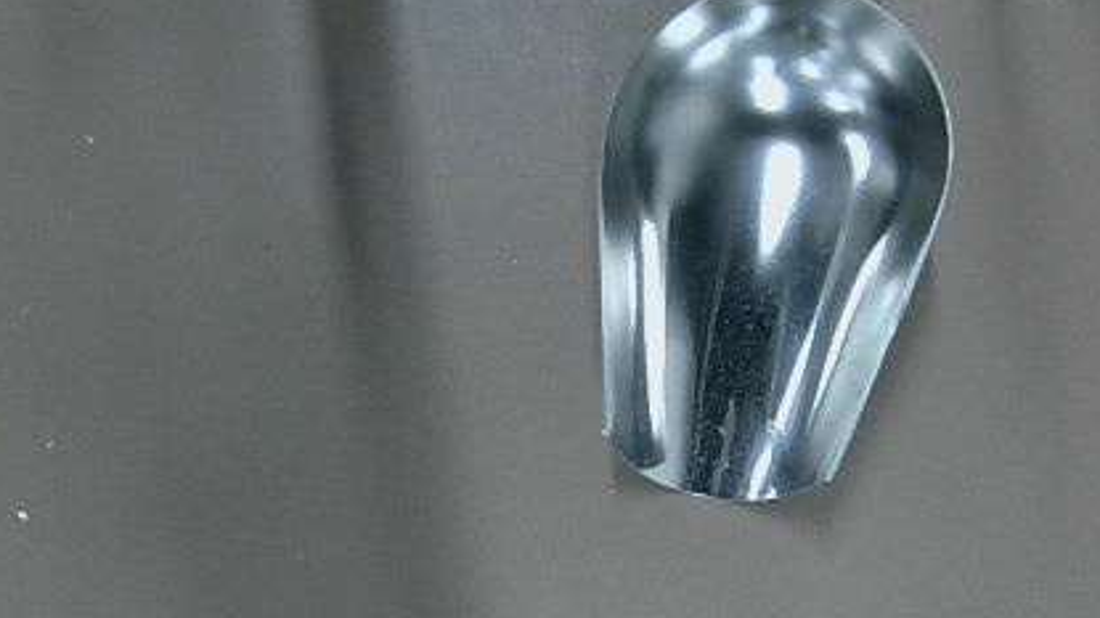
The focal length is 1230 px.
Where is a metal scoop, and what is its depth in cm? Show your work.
Pixel: (775, 163)
Opposite edges: (606, 151), (947, 164)
Apparent span = sqrt((947 - 606)^2 + (164 - 151)^2) = 341 px
Real span: about 9.4 cm
Distance = focal length * real span / apparent span = 1230 * 9.4 / 341 = 33.9 cm
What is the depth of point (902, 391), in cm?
37.2
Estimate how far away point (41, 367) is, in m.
0.378
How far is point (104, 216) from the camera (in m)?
0.378
